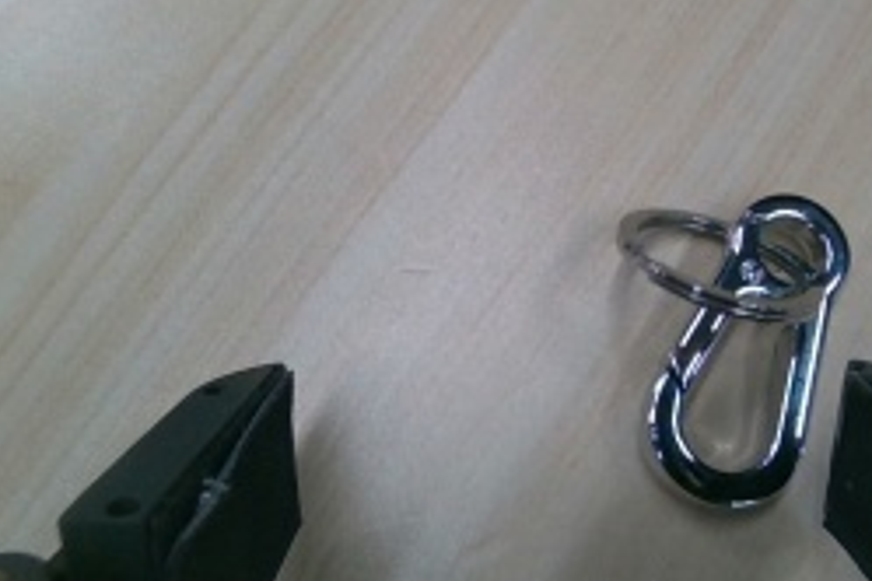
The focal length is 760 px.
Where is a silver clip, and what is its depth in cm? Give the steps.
Position in the image: (786, 260)
Edge pixels: (732, 226), (763, 501)
Size in pixels = sqrt((763 - 732)^2 + (501 - 226)^2) = 277 px
Real size ≈ 4.3 cm
Distance = focal length * real size / size in pixels = 760 * 4.3 / 277 = 11.8 cm
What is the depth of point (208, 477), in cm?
7.2
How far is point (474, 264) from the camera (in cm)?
12.1
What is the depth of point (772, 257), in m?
0.119
